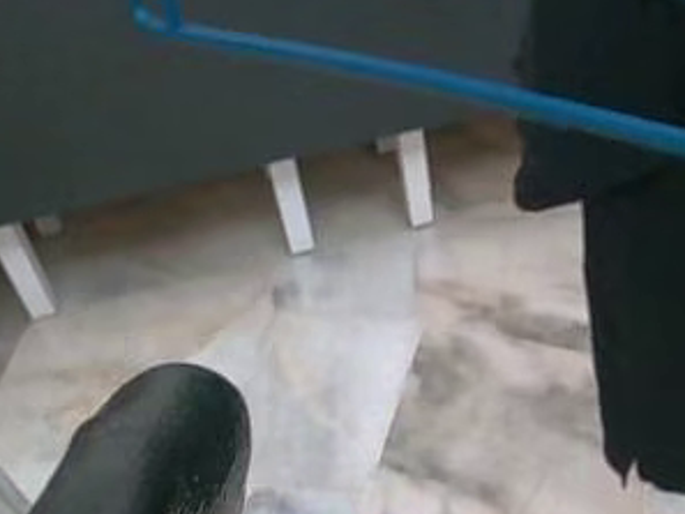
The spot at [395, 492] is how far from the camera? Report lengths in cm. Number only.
97.1
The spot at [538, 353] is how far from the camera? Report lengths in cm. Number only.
110.1
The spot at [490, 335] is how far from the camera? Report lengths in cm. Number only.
114.1
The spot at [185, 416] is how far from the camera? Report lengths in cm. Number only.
8.8
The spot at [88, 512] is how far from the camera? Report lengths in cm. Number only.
7.1
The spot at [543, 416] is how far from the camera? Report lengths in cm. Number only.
102.1
